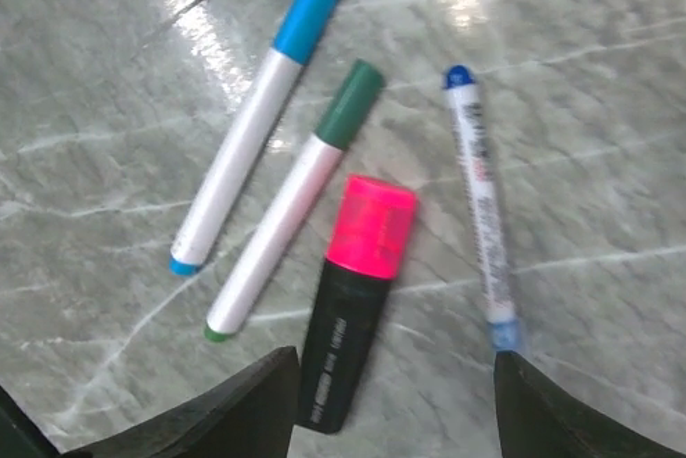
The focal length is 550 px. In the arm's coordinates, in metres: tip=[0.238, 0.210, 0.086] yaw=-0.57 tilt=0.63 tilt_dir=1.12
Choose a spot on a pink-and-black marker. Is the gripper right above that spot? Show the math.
Pink-and-black marker: pixel (356, 304)
Going straight down, the gripper lands at: (416, 296)
Gap right in the picture: about -0.021 m
Gap up in the picture: about 0.001 m
Picture right, in the arm's axes = (cos(yaw), sin(yaw)) = (cos(-0.57), sin(-0.57)) = (0.842, -0.540)
Picture up, in the arm's axes = (-sin(yaw), cos(yaw)) = (0.540, 0.842)
Move = gap right * picture right + gap up * picture up = -0.021 * (0.842, -0.540) + 0.001 * (0.540, 0.842) = (-0.017, 0.012) m
Target = tip + move = (0.238, 0.210) + (-0.017, 0.012) = (0.221, 0.222) m
Length of the move = sqrt((-0.017)^2 + 0.012^2) = 0.021 m
Lined up (within 0.02 m)? 0.021 >= 0.02, so no
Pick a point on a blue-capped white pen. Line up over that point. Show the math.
Blue-capped white pen: pixel (252, 124)
Going straight down, the gripper lands at: (416, 296)
Gap right in the picture: about -0.058 m
Gap up in the picture: about 0.066 m
Picture right, in the arm's axes = (cos(yaw), sin(yaw)) = (cos(-0.57), sin(-0.57)) = (0.842, -0.540)
Picture up, in the arm's axes = (-sin(yaw), cos(yaw)) = (0.540, 0.842)
Move = gap right * picture right + gap up * picture up = -0.058 * (0.842, -0.540) + 0.066 * (0.540, 0.842) = (-0.013, 0.087) m
Target = tip + move = (0.238, 0.210) + (-0.013, 0.087) = (0.225, 0.297) m
Length of the move = sqrt((-0.013)^2 + 0.087^2) = 0.088 m
Lined up before the move (within 0.02 m)? 0.088 >= 0.02, so no
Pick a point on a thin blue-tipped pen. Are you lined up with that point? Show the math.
Thin blue-tipped pen: pixel (480, 200)
Going straight down, the gripper lands at: (416, 296)
Gap right in the picture: about 0.025 m
Gap up in the picture: about 0.040 m
Picture right, in the arm's axes = (cos(yaw), sin(yaw)) = (cos(-0.57), sin(-0.57)) = (0.842, -0.540)
Picture up, in the arm's axes = (-sin(yaw), cos(yaw)) = (0.540, 0.842)
Move = gap right * picture right + gap up * picture up = 0.025 * (0.842, -0.540) + 0.040 * (0.540, 0.842) = (0.043, 0.020) m
Target = tip + move = (0.238, 0.210) + (0.043, 0.020) = (0.281, 0.230) m
Length of the move = sqrt(0.043^2 + 0.020^2) = 0.047 m
Lined up (within 0.02 m)? 0.047 >= 0.02, so no
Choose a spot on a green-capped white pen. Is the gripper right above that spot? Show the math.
Green-capped white pen: pixel (295, 200)
Going straight down, the gripper lands at: (416, 296)
Gap right in the picture: about -0.044 m
Gap up in the picture: about 0.039 m
Picture right, in the arm's axes = (cos(yaw), sin(yaw)) = (cos(-0.57), sin(-0.57)) = (0.842, -0.540)
Picture up, in the arm's axes = (-sin(yaw), cos(yaw)) = (0.540, 0.842)
Move = gap right * picture right + gap up * picture up = -0.044 * (0.842, -0.540) + 0.039 * (0.540, 0.842) = (-0.016, 0.057) m
Target = tip + move = (0.238, 0.210) + (-0.016, 0.057) = (0.222, 0.267) m
Length of the move = sqrt((-0.016)^2 + 0.057^2) = 0.059 m
Lined up (within 0.02 m)? 0.059 >= 0.02, so no
